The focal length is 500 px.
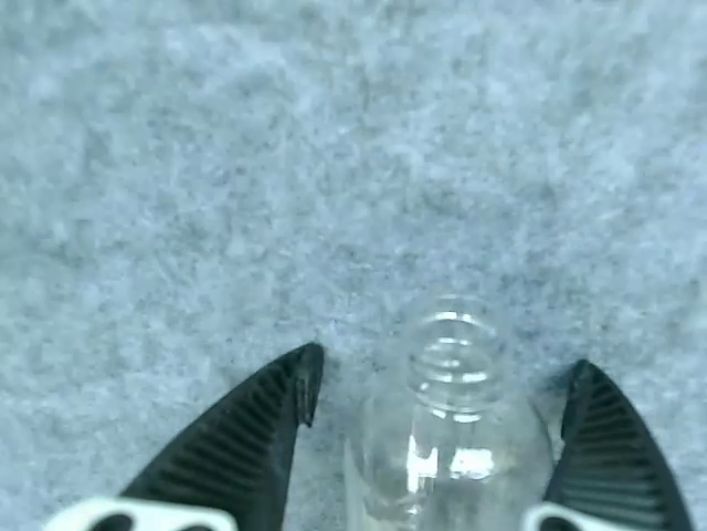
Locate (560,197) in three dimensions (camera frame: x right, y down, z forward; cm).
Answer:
(3.7, -1.3, 9.6)

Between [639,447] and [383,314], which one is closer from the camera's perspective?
[639,447]

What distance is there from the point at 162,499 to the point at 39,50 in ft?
0.265

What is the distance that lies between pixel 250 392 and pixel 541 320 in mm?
63

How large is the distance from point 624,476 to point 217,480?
6.6 centimetres

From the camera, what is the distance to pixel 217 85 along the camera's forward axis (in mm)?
90

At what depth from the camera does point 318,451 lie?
5.06 inches

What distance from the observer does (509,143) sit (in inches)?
3.61

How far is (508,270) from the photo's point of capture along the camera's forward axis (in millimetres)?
103

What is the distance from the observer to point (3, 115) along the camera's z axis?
9.5 cm

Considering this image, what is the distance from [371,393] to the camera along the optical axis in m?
0.118

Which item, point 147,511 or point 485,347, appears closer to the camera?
point 147,511

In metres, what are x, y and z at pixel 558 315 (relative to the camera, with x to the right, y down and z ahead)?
(0.041, 0.011, 0.107)

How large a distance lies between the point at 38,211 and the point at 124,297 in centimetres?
2.4

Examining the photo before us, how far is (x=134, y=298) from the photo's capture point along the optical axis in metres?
0.111

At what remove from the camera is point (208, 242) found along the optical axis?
10.4cm

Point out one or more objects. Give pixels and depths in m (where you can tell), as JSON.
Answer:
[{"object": "uncapped clear bottle", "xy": [442, 466]}, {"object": "grey desk", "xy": [222, 166], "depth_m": 0.097}]
